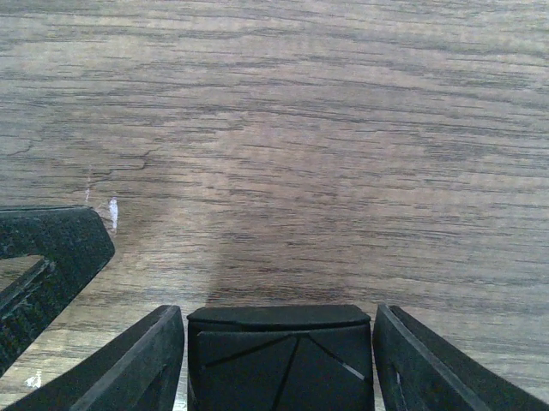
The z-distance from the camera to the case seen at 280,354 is 0.082 m.
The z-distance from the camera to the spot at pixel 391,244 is 0.120 m.
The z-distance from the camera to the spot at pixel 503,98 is 0.125 m.
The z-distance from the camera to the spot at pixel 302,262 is 0.119 m.
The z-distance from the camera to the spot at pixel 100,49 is 0.129 m.
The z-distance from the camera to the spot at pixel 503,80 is 0.126 m.
